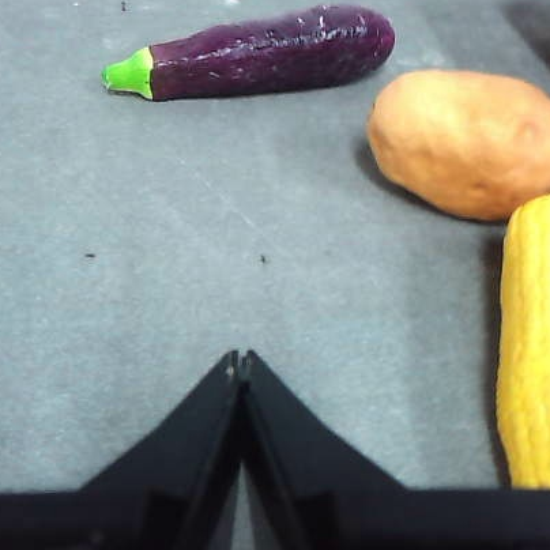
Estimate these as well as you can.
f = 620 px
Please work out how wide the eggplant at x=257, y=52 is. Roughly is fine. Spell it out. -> four centimetres
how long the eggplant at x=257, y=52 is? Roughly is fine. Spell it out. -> seventeen centimetres
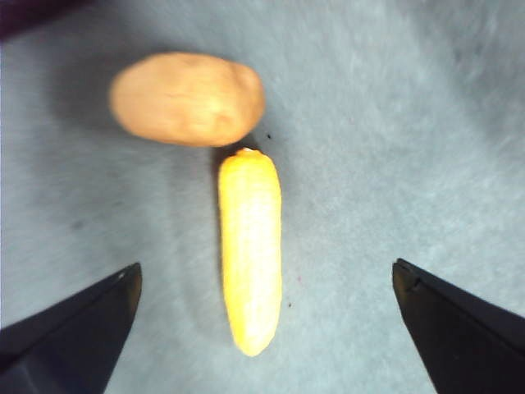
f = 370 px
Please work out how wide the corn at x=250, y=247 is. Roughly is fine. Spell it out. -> four centimetres
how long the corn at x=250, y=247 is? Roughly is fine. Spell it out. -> fourteen centimetres
